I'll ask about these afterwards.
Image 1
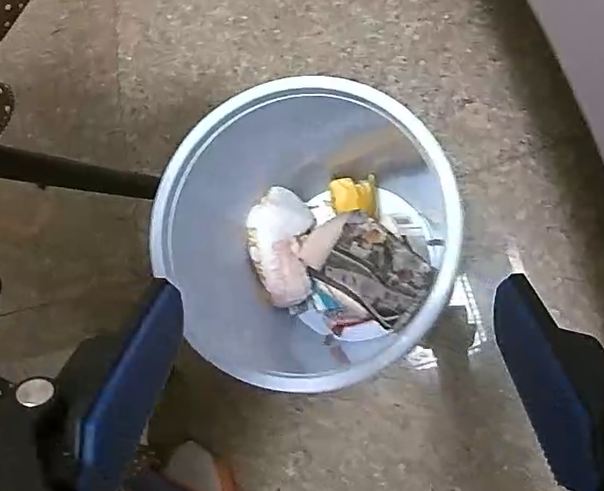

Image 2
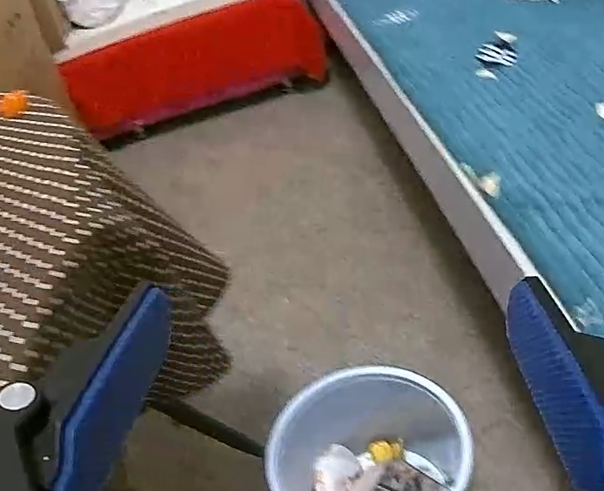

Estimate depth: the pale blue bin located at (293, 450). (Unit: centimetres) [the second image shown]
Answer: 69.0 cm.
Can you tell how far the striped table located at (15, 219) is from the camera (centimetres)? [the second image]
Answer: 32.5 cm.
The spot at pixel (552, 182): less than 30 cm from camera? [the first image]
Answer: No.
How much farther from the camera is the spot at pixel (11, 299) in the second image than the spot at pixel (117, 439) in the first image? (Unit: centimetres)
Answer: 19.0 cm.
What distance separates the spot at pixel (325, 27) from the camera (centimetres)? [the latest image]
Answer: 143.6 cm.
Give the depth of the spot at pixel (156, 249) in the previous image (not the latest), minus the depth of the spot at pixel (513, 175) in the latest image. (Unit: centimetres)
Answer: -20.3 cm.
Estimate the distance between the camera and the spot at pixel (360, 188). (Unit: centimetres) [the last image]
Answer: 130.5 cm.
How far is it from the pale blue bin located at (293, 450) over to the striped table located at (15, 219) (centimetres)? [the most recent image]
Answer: 49.8 cm.
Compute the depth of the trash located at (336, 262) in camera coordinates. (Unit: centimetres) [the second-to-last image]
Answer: 56.8 cm.
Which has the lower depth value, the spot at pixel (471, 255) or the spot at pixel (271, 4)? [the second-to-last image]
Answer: The spot at pixel (471, 255).
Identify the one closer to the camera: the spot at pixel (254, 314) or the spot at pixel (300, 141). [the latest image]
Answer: The spot at pixel (254, 314).
